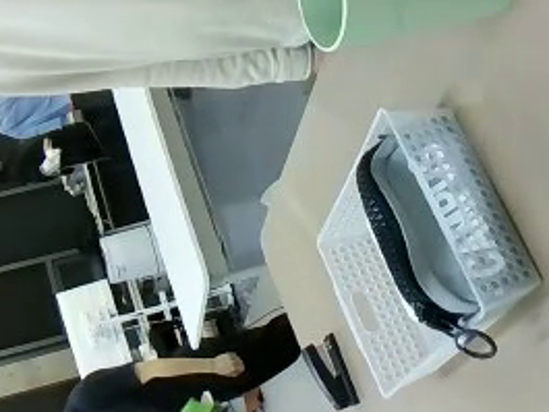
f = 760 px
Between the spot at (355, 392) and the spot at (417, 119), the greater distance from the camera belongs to the spot at (355, 392).
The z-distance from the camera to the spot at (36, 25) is 75.1 cm.
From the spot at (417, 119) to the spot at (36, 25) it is 40.7 cm.
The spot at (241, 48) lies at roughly 88.4 cm from the camera.
